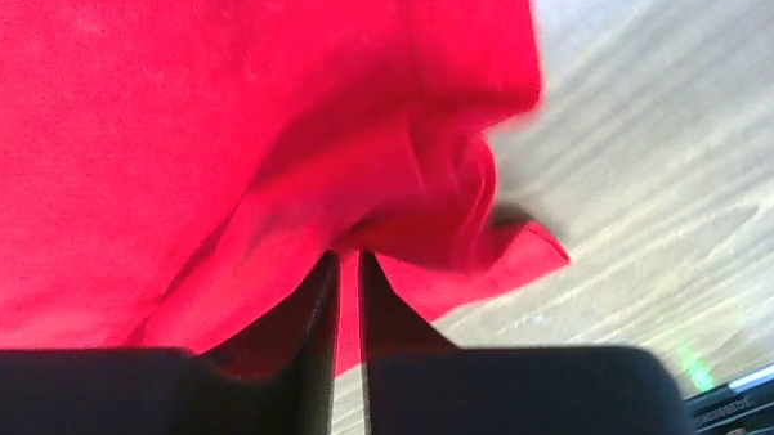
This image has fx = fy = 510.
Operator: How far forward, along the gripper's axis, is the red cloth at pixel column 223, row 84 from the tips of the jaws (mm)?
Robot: 13
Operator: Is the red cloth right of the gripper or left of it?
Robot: left
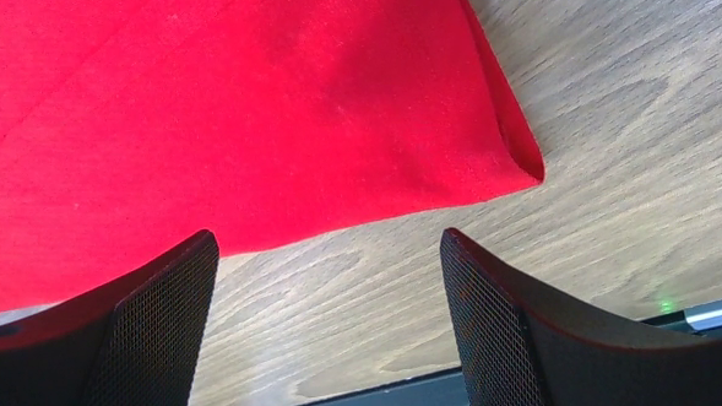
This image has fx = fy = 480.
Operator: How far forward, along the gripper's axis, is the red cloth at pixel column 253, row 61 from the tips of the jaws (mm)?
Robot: 65
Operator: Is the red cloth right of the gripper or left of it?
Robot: left
